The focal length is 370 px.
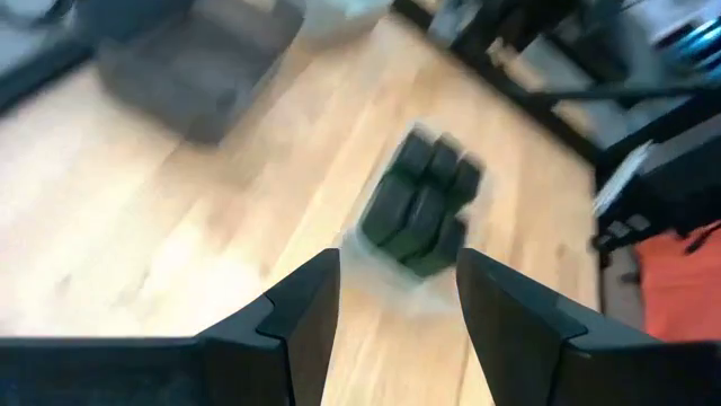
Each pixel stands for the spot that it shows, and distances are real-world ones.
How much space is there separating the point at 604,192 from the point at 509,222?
0.946ft

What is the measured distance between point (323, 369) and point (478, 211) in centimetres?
47.7

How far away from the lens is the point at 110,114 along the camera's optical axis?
1.117 ft

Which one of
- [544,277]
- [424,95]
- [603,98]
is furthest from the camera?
[603,98]

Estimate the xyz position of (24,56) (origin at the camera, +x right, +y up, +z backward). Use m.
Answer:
(-0.295, 0.130, -0.315)

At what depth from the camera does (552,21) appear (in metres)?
0.853

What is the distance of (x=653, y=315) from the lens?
2.016 m

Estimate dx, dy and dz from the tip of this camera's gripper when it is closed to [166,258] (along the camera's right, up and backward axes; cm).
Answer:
(-17.8, -2.5, -19.9)

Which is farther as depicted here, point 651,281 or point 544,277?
point 651,281

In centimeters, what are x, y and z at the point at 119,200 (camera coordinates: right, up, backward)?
(-21.0, 0.6, -31.2)

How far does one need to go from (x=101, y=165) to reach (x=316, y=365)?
1.088 feet

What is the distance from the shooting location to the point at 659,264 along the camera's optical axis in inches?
85.16

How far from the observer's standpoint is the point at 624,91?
2.042ft

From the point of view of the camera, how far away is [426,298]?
0.419 metres

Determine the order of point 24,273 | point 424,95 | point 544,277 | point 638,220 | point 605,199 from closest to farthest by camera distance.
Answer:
point 24,273 → point 544,277 → point 424,95 → point 605,199 → point 638,220

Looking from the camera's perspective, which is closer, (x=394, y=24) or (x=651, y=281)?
(x=394, y=24)

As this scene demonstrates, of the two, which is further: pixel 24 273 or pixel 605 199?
pixel 605 199

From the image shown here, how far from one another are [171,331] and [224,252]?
7.8cm

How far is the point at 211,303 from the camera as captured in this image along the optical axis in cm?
31.1

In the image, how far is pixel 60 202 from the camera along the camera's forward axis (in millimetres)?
290

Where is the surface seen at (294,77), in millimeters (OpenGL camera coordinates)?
(-89, 168, -472)

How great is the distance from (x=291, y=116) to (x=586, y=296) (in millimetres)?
513

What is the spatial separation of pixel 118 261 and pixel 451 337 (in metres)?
0.336

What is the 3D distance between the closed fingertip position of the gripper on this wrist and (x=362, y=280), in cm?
28.6

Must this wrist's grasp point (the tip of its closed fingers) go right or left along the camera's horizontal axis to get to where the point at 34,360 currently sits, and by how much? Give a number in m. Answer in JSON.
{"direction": "left", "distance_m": 0.042}

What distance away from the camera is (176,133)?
354 mm

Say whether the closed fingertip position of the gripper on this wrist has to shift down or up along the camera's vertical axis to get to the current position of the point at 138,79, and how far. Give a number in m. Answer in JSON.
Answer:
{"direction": "up", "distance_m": 0.125}
